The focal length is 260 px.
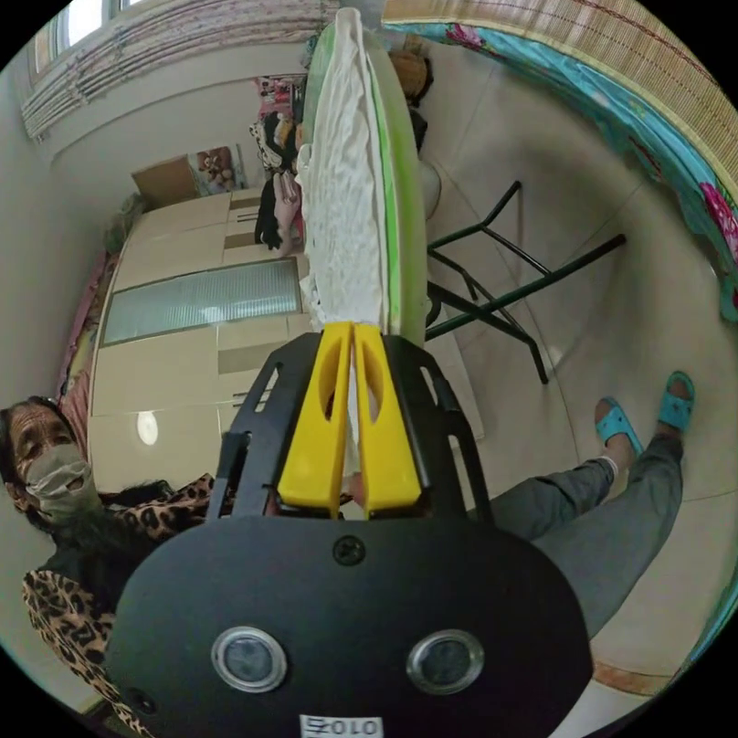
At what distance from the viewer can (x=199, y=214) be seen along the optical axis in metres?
1.672

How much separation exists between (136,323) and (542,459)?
2.500m

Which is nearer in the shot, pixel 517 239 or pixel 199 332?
pixel 517 239

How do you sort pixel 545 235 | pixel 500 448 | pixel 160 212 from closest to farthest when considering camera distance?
pixel 545 235 → pixel 500 448 → pixel 160 212

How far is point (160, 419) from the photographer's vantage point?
1.184 metres

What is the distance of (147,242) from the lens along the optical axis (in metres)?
1.515

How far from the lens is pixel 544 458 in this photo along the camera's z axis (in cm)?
90.7

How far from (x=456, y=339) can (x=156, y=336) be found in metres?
1.911

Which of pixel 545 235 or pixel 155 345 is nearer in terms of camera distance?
pixel 545 235

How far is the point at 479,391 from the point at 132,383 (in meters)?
2.111

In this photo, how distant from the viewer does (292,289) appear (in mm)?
1560

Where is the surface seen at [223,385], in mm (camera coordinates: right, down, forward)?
(-827, 102, 1302)

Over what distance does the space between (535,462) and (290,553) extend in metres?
1.242

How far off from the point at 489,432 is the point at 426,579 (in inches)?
55.09

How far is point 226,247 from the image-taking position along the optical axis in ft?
5.178

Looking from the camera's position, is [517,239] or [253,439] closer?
[253,439]

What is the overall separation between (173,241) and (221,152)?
3.220 ft

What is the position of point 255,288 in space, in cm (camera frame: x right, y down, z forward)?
(-74.7, -53.0, 151.8)

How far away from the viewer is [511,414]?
1.094m

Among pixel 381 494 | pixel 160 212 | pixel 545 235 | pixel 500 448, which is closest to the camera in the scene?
pixel 381 494

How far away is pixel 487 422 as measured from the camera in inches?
49.83

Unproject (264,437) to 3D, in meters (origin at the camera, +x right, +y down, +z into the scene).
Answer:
(-0.031, 0.020, 0.070)

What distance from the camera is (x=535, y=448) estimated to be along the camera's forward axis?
3.149ft
